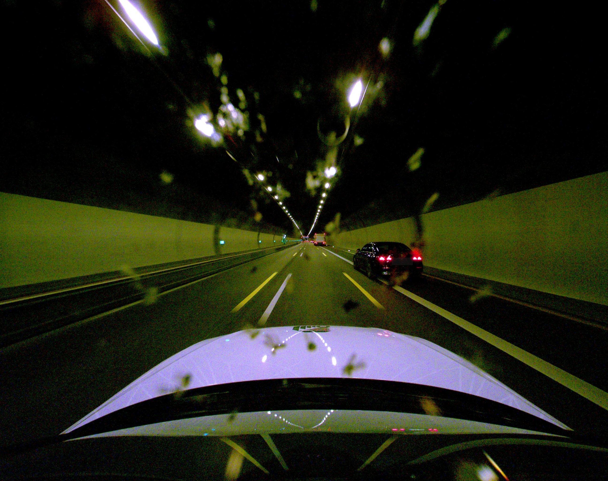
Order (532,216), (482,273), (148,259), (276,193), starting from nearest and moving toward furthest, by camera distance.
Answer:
1. (532,216)
2. (482,273)
3. (148,259)
4. (276,193)

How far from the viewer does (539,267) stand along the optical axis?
6695 millimetres

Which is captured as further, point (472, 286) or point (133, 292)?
point (472, 286)

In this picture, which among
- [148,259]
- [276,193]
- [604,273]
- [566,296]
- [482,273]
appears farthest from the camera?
[276,193]

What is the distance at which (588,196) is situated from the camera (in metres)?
5.49

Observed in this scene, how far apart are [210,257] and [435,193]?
17.9m

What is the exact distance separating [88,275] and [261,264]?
27.0ft

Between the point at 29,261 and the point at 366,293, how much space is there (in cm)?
1164

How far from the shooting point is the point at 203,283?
8.56 metres

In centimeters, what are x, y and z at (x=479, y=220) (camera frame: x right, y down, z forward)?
(686, -73, 909)

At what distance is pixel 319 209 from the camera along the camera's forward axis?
143 ft

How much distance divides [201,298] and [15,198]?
757 centimetres

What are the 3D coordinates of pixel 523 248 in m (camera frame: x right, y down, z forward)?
(6.90, 0.29, 7.29)

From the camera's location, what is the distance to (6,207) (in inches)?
292

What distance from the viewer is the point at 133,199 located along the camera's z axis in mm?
12230

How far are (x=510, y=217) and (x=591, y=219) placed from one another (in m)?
2.22

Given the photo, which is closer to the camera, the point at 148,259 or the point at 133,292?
the point at 133,292

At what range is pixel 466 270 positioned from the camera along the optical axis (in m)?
9.67

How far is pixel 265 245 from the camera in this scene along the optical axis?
50.6 meters

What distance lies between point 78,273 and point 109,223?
9.20 ft

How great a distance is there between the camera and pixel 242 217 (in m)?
30.0

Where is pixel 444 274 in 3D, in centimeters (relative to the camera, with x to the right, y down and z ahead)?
(566, 145, 946)
